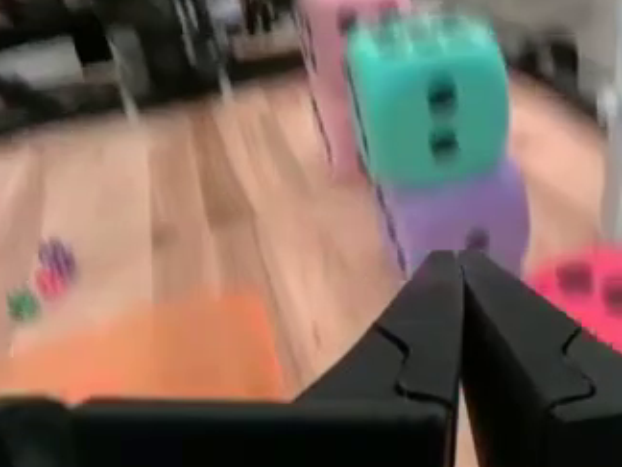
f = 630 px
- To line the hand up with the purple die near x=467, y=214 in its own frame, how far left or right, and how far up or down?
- Right 1 in; down 4 in
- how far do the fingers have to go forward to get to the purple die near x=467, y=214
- 9 in
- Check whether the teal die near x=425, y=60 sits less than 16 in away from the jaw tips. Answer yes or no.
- Yes
